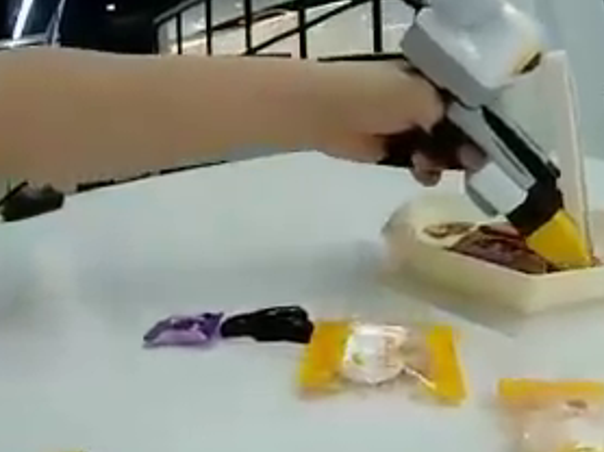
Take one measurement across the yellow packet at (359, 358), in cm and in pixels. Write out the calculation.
Physical size ≈ 7.2 cm
Edge pixels: (305, 355), (459, 364)
Size in pixels = √((459 - 305)² + (364 - 355)²) = 154 px
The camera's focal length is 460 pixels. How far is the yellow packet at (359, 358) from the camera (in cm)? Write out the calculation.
Distance = focal length · physical size / size in pixels = 460 · 7.2 / 154 = 21.5 cm
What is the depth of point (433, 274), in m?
0.29
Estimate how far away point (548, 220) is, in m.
0.24
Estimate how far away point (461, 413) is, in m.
0.18
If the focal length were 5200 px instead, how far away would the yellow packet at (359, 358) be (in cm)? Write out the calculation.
Distance = focal length · physical size / size in pixels = 5200 · 7.2 / 154 = 243.1 cm
